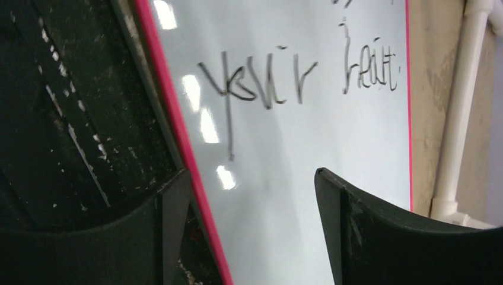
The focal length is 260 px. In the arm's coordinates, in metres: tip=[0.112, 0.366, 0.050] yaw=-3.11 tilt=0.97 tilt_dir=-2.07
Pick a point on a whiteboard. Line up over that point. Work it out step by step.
Whiteboard: pixel (285, 79)
Going straight down, the gripper lands at: (220, 183)
Offset right in the picture ≈ 0.052 m
Offset up in the picture ≈ 0.077 m
Picture right, in the arm's axes = (cos(yaw), sin(yaw)) = (cos(-3.11), sin(-3.11)) = (-1.000, -0.032)
Picture up, in the arm's axes = (-sin(yaw), cos(yaw)) = (0.032, -1.000)
Move = offset right * picture right + offset up * picture up = 0.052 * (-1.000, -0.032) + 0.077 * (0.032, -1.000) = (-0.050, -0.079) m
Goal = tip + move = (0.112, 0.366) + (-0.050, -0.079) = (0.062, 0.287) m
Distance to move = sqrt((-0.050)^2 + (-0.079)^2) = 0.093 m
Lined up before moving (within 0.02 m)? 0.093 >= 0.02, so no
